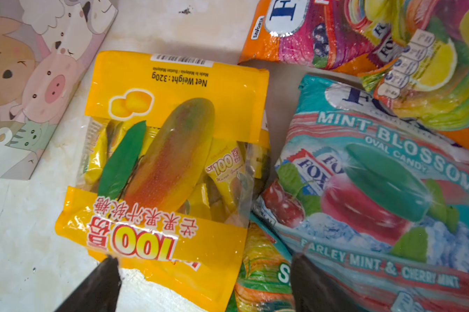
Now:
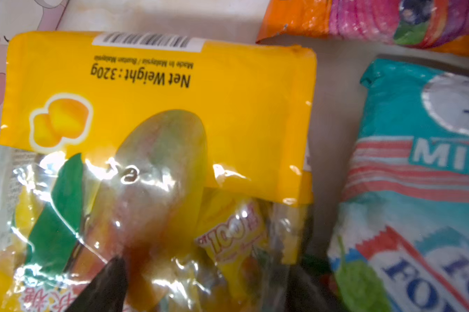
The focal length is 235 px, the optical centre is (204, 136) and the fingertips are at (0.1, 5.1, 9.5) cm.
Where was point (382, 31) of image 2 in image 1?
[306, 60]
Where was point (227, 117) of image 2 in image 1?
[225, 102]
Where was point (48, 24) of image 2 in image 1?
[94, 45]
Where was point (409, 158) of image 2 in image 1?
[316, 121]
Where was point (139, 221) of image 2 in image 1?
[174, 157]
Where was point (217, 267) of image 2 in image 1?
[217, 185]
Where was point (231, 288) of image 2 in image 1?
[225, 198]
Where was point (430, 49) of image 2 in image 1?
[331, 70]
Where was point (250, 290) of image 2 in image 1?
[235, 198]
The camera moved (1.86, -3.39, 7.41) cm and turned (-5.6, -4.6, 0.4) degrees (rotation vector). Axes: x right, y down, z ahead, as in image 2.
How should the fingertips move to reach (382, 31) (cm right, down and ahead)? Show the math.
In image 1: (306, 60)
Lens distortion: small
Corrected for the turn = (306, 60) rotated by (5.6, 4.6, -0.4) degrees = (333, 29)
Disparity in x = 333 - 382 = -49 px
Pixels from centre = 333 - 204 = 129 px
Depth = (focal length × move right - pixels from centre × move ahead) / disparity = (235 × 1.86 - 129 × 7.41) / (-49) = (437.1 - 955.89) / (-49) = -518.79 / (-49) = 10.6 cm
Right of the camera ≈ 8.1 cm
Down from the camera ≈ -4.4 cm
From the fingertips = (right, down, depth) - fingertips = (8.1, -4.4, 10.6) - (0.1, 5.1, 9.5) = (8.0, -9.5, 1.1) cm
If I closed now, would that point be between the fingertips? no
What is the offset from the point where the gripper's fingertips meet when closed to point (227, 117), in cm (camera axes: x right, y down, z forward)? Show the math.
In image 1: (225, 102)
Lens distortion: small, but non-square pixels can throw off triangulation
Estimated depth ≈ 8.2 cm
Right of the camera = (x - centre x) × depth / focal length = (227 - 204) × 8.2 / 235 = 0.8 cm
Down from the camera = (y - centre y) × depth / focal length = (117 - 136) × 8.2 / 235 = -0.7 cm
From the fingertips = (right, down, depth) - fingertips = (0.8, -0.7, 8.2) - (0.1, 5.1, 9.5) = (0.7, -5.8, -1.3) cm
If I closed now, would that point be between the fingertips? no
